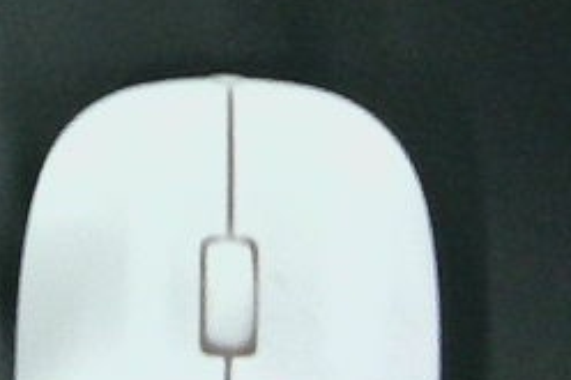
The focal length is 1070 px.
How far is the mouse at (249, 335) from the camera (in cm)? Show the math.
Physical size ≈ 5.7 cm
Edges: (17, 335), (438, 335)
Apparent size = 438 - 17 = 421 px
Depth = focal length * physical size / apparent size = 1070 * 5.7 / 421 = 14.5 cm
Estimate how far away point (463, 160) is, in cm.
16.0
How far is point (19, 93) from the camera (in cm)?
16.1
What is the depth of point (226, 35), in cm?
15.8
